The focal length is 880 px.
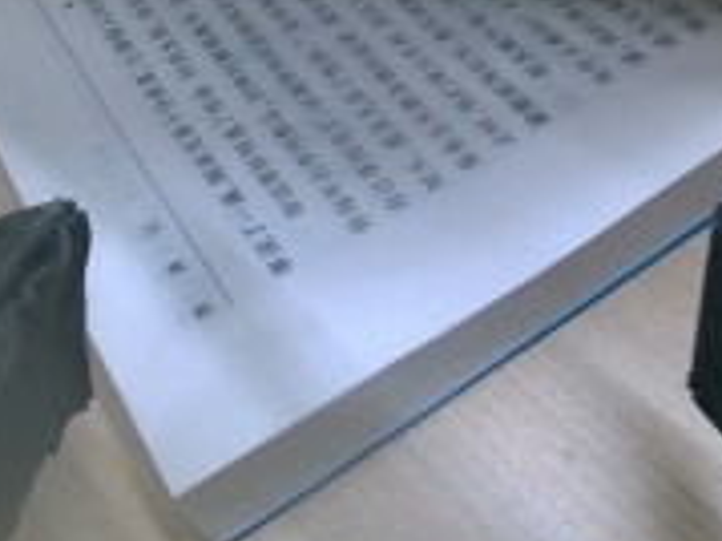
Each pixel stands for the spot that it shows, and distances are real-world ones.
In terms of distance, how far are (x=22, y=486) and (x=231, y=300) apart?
55 mm

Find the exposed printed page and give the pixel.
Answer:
[369,98]

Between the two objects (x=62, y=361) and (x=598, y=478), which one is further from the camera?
(x=598, y=478)

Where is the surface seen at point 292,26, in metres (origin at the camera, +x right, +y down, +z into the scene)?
(-0.013, -0.047, 0.166)

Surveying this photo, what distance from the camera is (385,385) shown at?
127 millimetres

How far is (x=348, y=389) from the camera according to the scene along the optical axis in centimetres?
12.5

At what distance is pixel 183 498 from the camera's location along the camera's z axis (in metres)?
0.121

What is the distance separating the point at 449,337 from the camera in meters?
0.129

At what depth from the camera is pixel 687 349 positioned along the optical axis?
129 mm

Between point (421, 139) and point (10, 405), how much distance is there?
87 mm

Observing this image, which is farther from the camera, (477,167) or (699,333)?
(477,167)

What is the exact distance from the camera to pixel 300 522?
12.2 cm

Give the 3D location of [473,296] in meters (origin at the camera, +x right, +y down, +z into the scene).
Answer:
(0.016, 0.004, 0.131)

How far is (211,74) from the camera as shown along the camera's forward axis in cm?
16.2

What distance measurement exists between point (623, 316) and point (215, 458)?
63 millimetres

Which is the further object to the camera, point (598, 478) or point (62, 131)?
point (62, 131)

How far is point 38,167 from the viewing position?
0.509ft

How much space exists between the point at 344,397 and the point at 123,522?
0.036 meters
